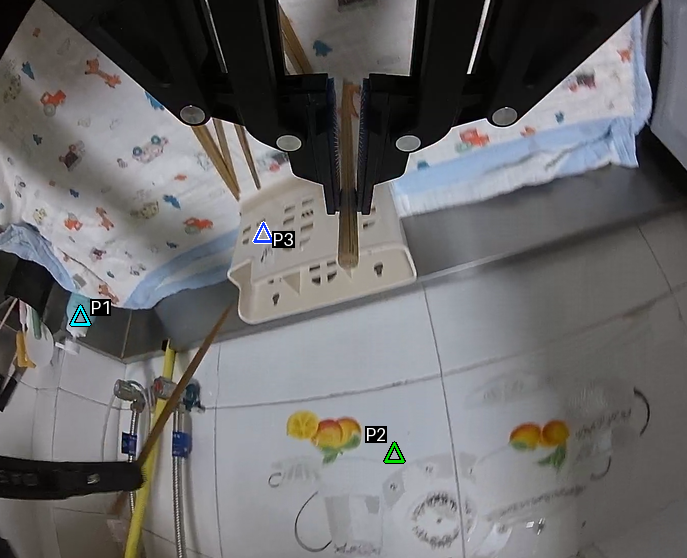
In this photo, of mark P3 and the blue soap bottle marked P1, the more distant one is the blue soap bottle marked P1.
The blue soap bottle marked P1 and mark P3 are 441 millimetres apart.
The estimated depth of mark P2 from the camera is 298 millimetres.
